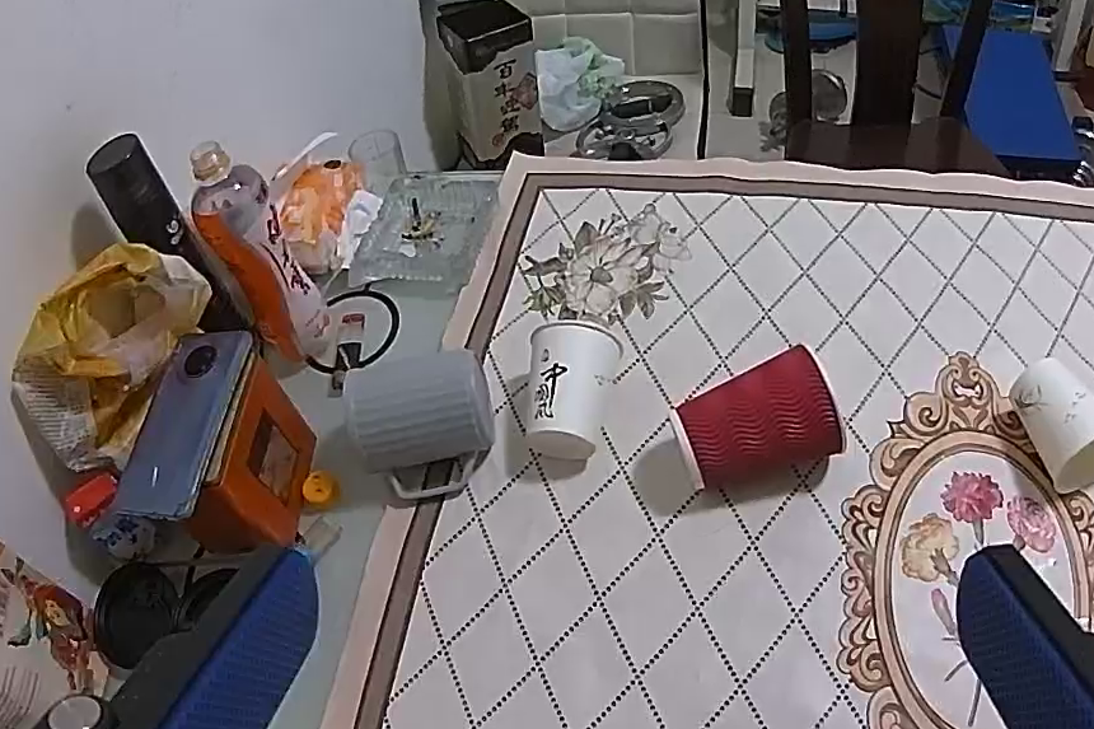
**Which way does the red ribbed paper cup @ (757, 435) slide in the picture if it's pulled away from the white cup @ (570, 388), left or right?**
right

**In a list sorted by decreasing x-coordinate, would an object exactly at the image centre come before or after the red ribbed paper cup @ (757, 435)?**
after

**In the picture, if the grey ribbed mug slid a little to the right, would the sideways gap between the grey ribbed mug and the phone widen?**
yes

**If this photo were mirrored side-to-side, on which side of centre would the phone be: right or left?**
right

**In a per-half count of items, which half's total, right or left, does the yellow bag @ (99, 337) not add to?**
right

